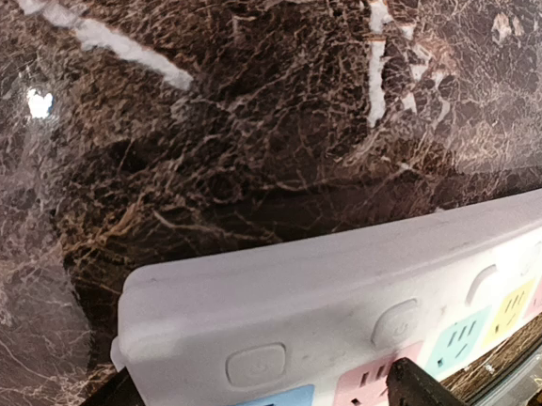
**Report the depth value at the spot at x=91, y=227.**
7.6 centimeters

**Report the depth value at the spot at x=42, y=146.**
6.4 centimeters

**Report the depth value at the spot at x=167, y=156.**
7.6 centimeters

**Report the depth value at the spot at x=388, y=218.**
10.8 centimeters

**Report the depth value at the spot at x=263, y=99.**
7.9 centimeters

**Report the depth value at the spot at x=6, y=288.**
7.2 centimeters

